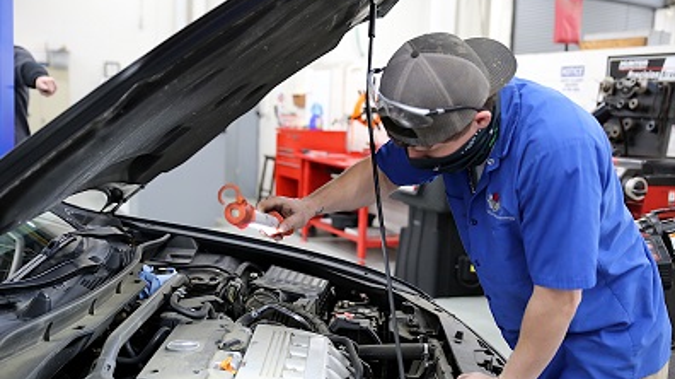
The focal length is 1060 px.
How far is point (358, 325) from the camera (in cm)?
244.1
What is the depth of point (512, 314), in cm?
215.5
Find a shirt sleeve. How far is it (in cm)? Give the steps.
Pixel: (561, 214)
Opposite edges: (559, 287), (565, 140)
Size in pixels = √((565 - 559)² + (287 - 140)²) = 147 px
Actual size ≈ 26.4 cm
Depth = focal length × actual size / size in pixels = 1060 × 26.4 / 147 = 190.4 cm
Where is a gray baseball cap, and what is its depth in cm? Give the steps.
Pixel: (440, 86)
Opposite edges: (382, 120), (505, 46)
Size in pixels = √((505 - 382)² + (120 - 46)²) = 144 px
Actual size ≈ 25.7 cm
Depth = focal length × actual size / size in pixels = 1060 × 25.7 / 144 = 189.2 cm
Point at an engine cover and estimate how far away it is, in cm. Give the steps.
Pixel: (254, 369)
Opposite edges: (152, 357), (350, 374)
Size in pixels = √((350 - 152)² + (374 - 357)²) = 199 px
Actual size ≈ 36.6 cm
Depth = focal length × actual size / size in pixels = 1060 × 36.6 / 199 = 195.0 cm
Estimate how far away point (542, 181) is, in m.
1.92
